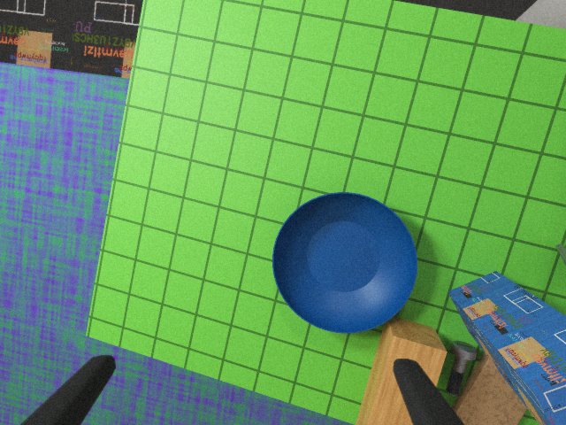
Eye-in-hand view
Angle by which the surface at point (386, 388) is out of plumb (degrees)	90
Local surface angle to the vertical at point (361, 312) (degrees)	48
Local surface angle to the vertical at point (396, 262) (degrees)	53
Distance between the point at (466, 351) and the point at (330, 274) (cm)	14.6
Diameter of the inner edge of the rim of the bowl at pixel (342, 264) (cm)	13.4
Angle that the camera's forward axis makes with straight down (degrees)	11
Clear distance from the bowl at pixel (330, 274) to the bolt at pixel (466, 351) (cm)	7.0
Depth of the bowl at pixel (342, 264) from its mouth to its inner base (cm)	3.2
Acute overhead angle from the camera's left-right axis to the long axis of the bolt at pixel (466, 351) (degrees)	78
